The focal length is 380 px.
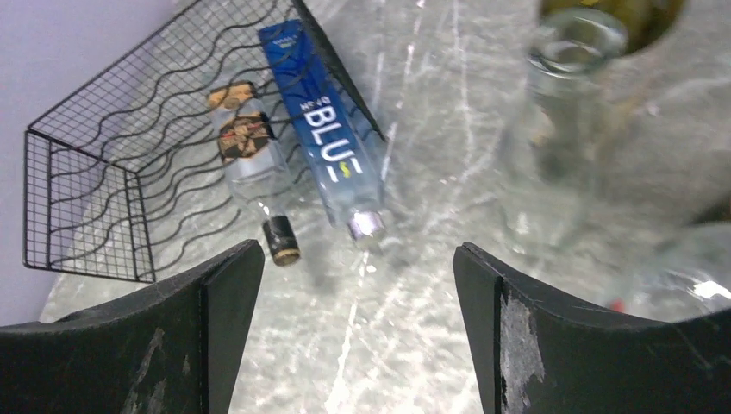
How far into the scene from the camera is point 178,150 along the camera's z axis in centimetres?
57.1

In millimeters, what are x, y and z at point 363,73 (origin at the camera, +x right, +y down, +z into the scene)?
(-12, -174, 494)

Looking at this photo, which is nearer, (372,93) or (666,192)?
(666,192)

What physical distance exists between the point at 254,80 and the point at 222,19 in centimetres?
17.8

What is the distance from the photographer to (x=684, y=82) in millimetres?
353

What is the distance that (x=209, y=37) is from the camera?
2.099ft

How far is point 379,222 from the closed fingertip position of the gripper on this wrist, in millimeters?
206

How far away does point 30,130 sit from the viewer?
51.3 centimetres

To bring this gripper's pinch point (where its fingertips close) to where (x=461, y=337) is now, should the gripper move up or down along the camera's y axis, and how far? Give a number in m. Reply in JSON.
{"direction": "down", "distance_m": 0.105}

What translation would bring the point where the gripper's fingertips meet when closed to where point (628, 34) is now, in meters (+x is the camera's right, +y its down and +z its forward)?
(0.141, -0.108, 0.045)

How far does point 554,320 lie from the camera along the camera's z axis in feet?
0.227

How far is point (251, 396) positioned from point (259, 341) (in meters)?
0.057

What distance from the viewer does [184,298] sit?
9.0 cm

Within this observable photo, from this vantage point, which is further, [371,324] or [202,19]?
[202,19]

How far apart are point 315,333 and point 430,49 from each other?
36.5cm

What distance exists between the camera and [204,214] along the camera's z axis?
511mm

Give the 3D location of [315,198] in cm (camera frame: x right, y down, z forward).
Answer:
(-7.0, -0.8, 45.6)

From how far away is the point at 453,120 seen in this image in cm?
42.6

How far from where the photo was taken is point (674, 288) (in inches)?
11.99

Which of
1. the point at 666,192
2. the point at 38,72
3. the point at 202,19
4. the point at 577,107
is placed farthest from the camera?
the point at 202,19

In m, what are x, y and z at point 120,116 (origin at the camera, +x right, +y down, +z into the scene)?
(-0.451, -0.158, 0.663)

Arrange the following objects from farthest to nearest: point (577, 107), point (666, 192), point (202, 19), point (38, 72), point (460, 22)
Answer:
point (202, 19), point (38, 72), point (460, 22), point (666, 192), point (577, 107)

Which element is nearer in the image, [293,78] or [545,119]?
[545,119]

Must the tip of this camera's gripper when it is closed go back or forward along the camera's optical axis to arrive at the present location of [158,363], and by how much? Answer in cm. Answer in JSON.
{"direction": "back", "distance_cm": 7.0}

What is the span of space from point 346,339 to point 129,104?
0.603 metres

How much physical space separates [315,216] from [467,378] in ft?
0.780

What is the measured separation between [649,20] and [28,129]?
2.285 feet
